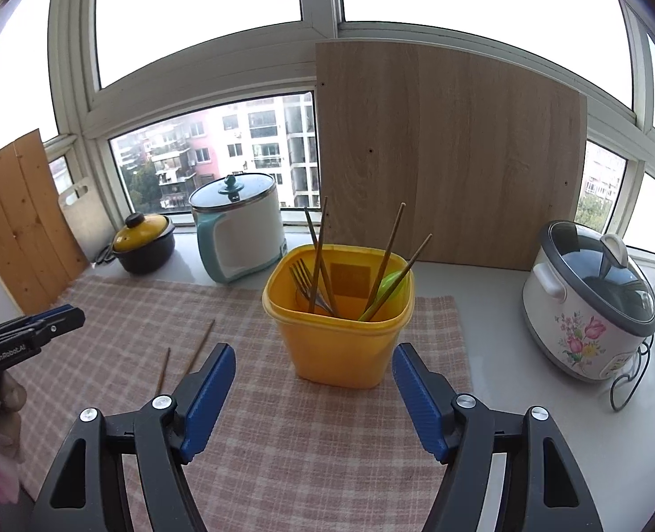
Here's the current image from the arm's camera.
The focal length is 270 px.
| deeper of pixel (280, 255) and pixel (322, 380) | pixel (280, 255) |
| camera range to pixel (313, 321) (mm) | 231 |
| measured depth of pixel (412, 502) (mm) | 194 |
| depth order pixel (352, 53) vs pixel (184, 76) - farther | pixel (184, 76) |
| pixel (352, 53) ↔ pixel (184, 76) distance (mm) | 344 |
